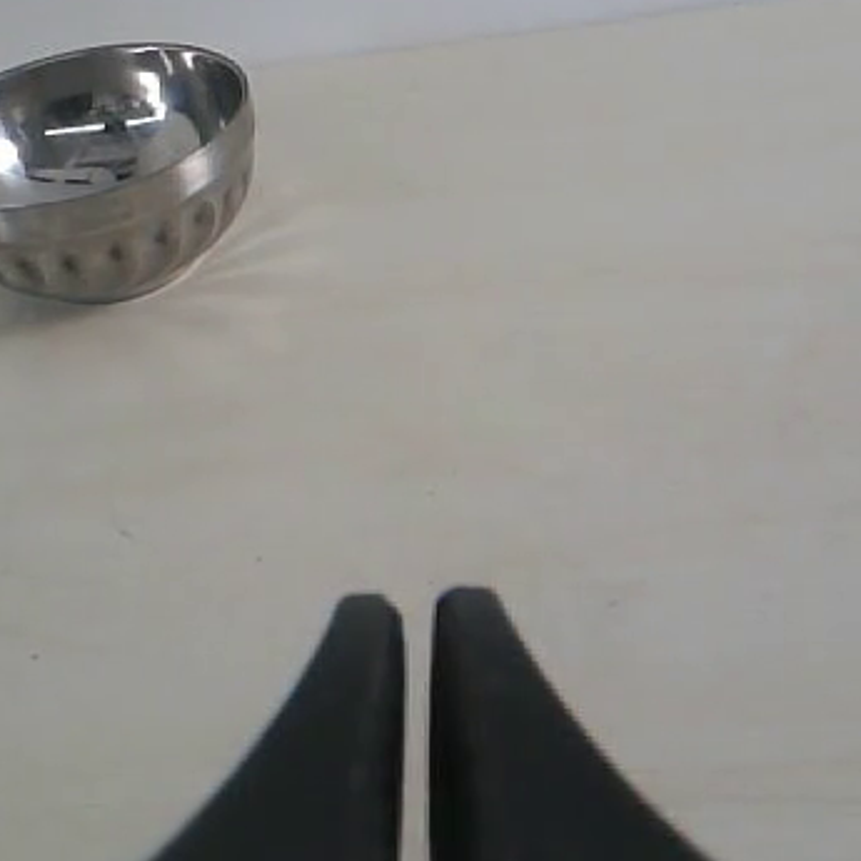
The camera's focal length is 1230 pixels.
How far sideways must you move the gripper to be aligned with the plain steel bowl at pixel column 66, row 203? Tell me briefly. 117 mm to the left, roughly.
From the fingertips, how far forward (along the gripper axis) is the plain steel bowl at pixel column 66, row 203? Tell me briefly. About 313 mm along the axis.
